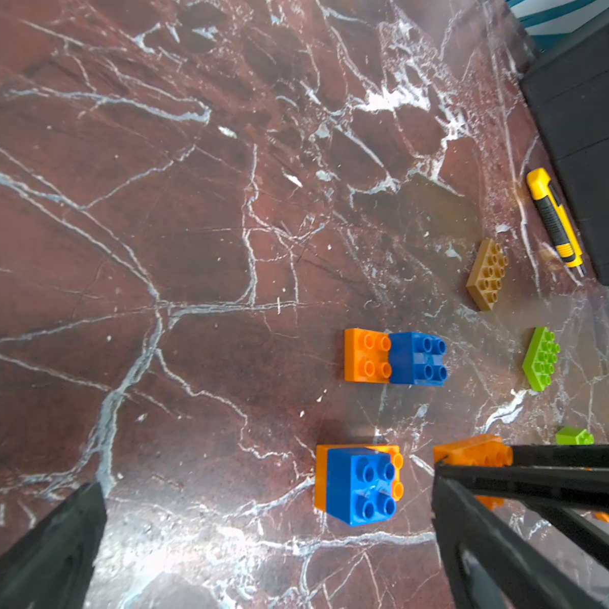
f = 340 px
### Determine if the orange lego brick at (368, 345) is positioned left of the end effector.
No

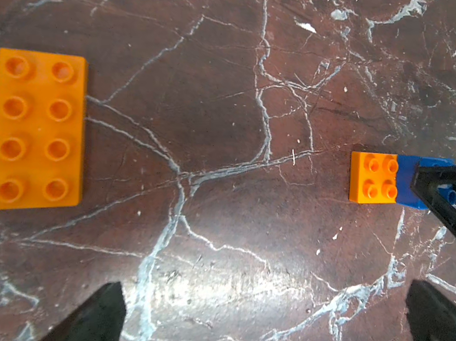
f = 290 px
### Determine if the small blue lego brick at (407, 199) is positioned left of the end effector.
No

